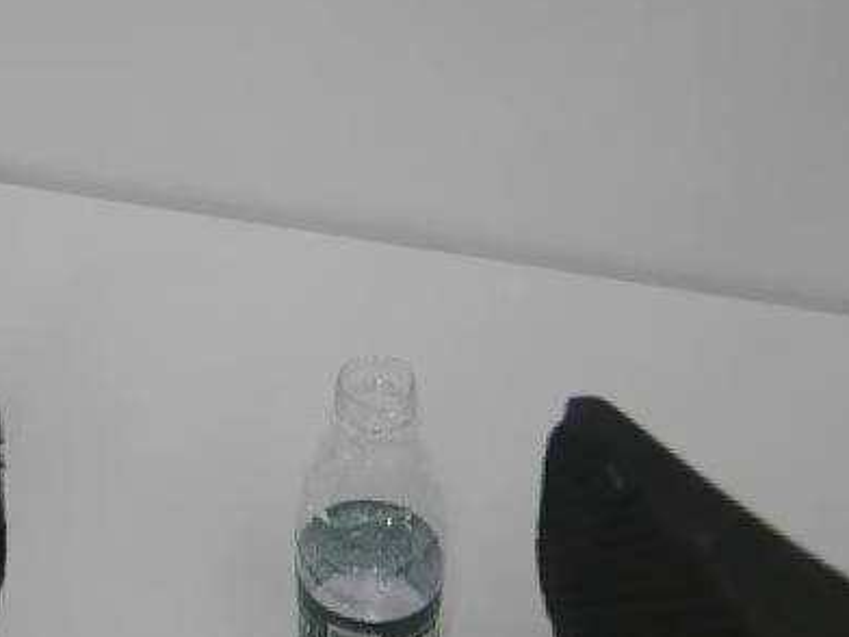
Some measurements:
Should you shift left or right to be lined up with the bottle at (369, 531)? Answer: Right, no doubt.
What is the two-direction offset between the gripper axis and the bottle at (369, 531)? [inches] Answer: Move 1.5 inches to the right and 7.0 inches down.
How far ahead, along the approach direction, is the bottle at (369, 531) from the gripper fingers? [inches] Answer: The bottle at (369, 531): 7.4 inches.
